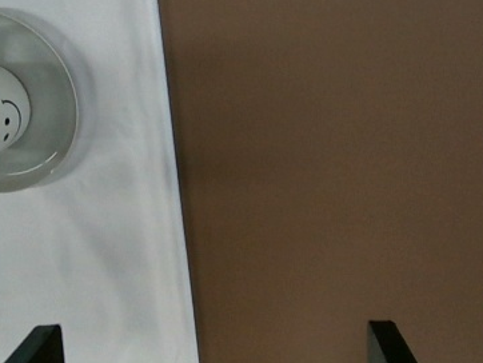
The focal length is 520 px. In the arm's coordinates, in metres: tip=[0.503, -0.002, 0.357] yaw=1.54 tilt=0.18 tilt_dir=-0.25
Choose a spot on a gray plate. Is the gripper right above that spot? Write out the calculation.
Gray plate: pixel (14, 44)
Going straight down, the gripper lands at: (249, 98)
Error right in the image ~ -0.226 m
Error up in the image ~ 0.055 m
Image right, in the arm's axes = (cos(yaw), sin(yaw)) = (cos(1.54), sin(1.54)) = (0.031, 1.000)
Image up, in the arm's axes = (-sin(yaw), cos(yaw)) = (-1.000, 0.031)
Move = error right * image right + error up * image up = -0.226 * (0.031, 1.000) + 0.055 * (-1.000, 0.031) = (-0.062, -0.224) m
New position = tip + move = (0.503, -0.002) + (-0.062, -0.224) = (0.441, -0.226) m
Length of the move = sqrt((-0.062)**2 + (-0.224)**2) = 0.232 m
Lined up (within 0.02 m)? 0.232 >= 0.02, so no
